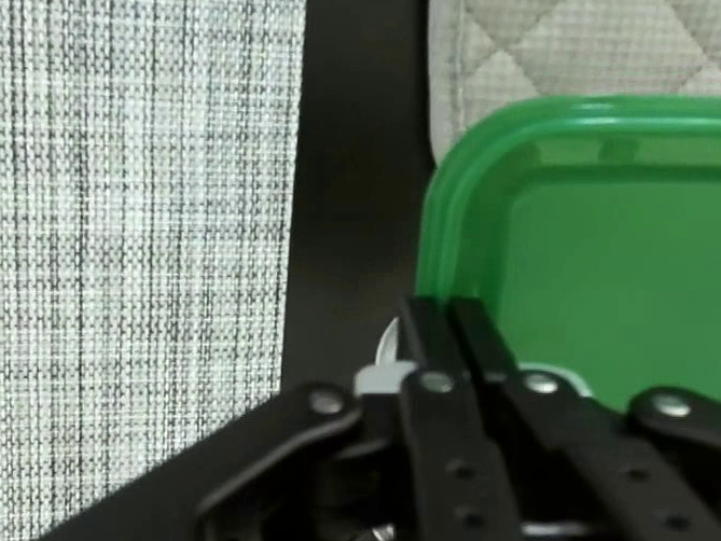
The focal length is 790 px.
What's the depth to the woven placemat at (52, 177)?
about 23.1 cm
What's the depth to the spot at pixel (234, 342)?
about 25.9 cm
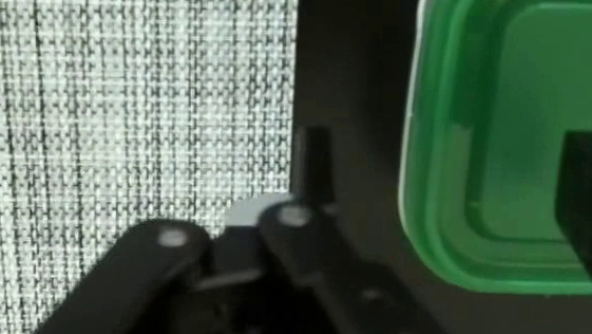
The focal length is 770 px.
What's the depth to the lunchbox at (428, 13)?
about 16.7 cm
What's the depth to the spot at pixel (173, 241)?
about 11.6 cm
